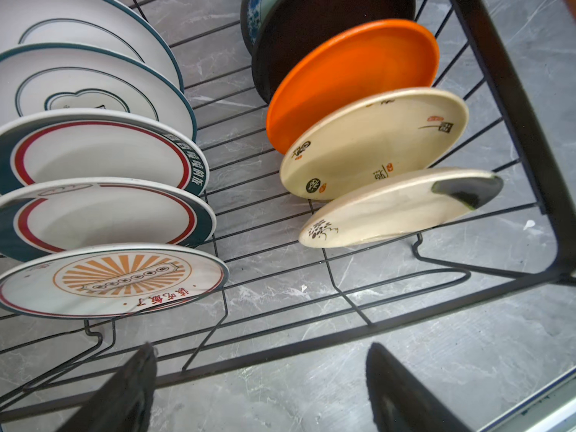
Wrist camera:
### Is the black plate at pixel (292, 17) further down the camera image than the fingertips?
nope

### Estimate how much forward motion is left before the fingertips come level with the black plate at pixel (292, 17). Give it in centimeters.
roughly 19.3 centimeters

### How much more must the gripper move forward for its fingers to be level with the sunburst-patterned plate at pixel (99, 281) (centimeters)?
roughly 11.3 centimeters

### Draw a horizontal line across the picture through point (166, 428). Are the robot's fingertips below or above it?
above

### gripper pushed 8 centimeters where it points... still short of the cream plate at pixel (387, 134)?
yep

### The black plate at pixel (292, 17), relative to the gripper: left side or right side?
right

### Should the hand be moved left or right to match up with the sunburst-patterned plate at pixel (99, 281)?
left

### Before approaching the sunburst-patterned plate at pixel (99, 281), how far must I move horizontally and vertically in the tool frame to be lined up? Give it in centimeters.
13.7 centimeters to the left / 6.0 centimeters down

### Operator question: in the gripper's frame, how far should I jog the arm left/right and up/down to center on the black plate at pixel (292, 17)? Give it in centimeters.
2.8 centimeters to the right / 12.7 centimeters up

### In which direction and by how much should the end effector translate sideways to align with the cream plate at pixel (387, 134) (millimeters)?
101 millimeters to the right

